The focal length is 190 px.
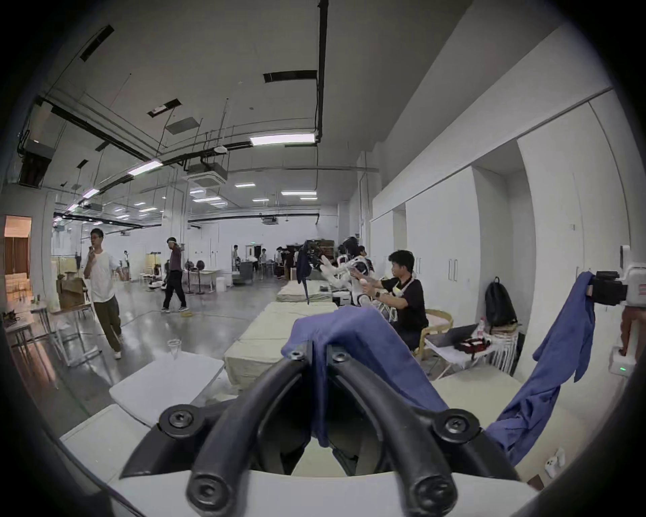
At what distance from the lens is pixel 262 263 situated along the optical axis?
284.73 inches

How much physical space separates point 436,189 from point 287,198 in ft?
20.261

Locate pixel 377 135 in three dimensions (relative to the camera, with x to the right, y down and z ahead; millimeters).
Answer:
(1760, -4075, 5257)

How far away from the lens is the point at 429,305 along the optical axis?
2500 millimetres

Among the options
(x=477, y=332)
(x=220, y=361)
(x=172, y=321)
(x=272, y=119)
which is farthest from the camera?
(x=272, y=119)

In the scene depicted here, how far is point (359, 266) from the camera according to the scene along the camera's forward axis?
2.374m

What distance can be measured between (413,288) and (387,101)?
4.887 metres

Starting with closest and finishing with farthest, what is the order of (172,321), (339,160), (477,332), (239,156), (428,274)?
(477,332) < (428,274) < (172,321) < (239,156) < (339,160)

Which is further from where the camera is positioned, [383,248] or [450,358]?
[383,248]

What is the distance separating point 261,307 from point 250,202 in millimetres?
5191

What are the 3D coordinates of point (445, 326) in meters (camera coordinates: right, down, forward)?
(1.144, 0.626, 1.485)

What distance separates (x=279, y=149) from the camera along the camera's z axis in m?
5.794

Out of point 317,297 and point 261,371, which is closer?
point 261,371

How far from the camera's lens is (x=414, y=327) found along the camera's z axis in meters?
1.608

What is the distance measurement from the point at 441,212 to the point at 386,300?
1543 mm

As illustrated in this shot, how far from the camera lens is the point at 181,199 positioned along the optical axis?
20.709 ft

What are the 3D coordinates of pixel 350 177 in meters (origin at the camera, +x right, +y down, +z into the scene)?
(1.045, -3.206, 6.957)

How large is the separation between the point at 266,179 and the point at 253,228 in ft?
6.510

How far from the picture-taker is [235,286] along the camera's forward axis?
22.371ft

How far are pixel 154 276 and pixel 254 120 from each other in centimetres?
645.1

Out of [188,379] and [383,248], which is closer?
[188,379]

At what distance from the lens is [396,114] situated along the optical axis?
4141mm

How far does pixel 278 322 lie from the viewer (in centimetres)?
227.4
